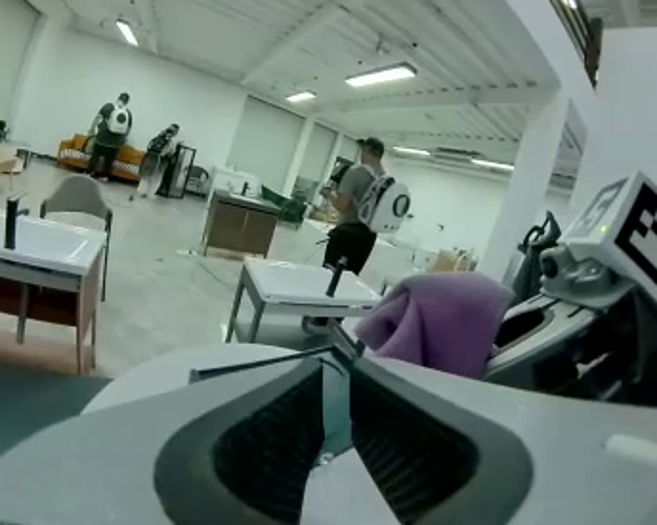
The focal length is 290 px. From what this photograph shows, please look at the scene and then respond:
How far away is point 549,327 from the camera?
6.17 inches

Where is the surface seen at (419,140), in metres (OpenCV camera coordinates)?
(1.504, -2.000, 4.325)

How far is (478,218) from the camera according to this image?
4279mm

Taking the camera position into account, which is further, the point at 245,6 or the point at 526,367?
the point at 245,6

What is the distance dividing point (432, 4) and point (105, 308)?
10.991ft

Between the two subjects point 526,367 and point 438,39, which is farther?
point 438,39

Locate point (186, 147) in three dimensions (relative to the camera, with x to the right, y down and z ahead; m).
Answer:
(-2.572, -1.984, 4.593)

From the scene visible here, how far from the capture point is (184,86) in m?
4.216

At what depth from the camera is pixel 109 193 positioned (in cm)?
390.0

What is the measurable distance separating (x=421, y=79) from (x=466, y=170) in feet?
6.256

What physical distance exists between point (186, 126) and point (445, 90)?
4.349 metres

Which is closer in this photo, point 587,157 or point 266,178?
point 587,157

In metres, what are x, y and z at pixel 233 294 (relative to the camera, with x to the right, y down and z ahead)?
(-0.884, 0.316, 2.663)

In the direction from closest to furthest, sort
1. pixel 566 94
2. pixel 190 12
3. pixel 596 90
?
pixel 566 94, pixel 596 90, pixel 190 12

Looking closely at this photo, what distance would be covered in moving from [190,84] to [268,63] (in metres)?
1.680

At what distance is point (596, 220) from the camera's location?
0.145 metres

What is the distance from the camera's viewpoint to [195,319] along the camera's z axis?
210.5cm

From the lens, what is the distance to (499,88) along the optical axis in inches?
97.57

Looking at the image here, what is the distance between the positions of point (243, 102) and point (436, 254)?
432.4 centimetres

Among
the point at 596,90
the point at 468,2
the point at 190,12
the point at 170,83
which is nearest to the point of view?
the point at 468,2

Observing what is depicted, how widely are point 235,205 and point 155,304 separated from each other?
148.8 cm

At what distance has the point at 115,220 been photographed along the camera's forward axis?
10.255 ft

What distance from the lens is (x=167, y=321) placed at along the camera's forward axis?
1.959 metres
